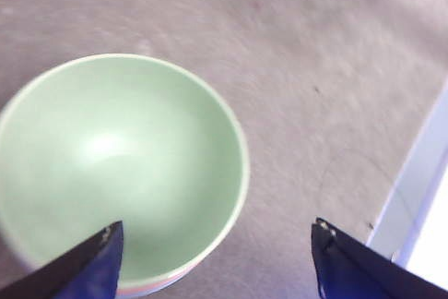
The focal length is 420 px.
| the green bowl seen at x=115, y=171 z-depth | 13.3 inches. |
| the green bowl seen at x=115, y=171 sideways correction | 3.3 inches left. |
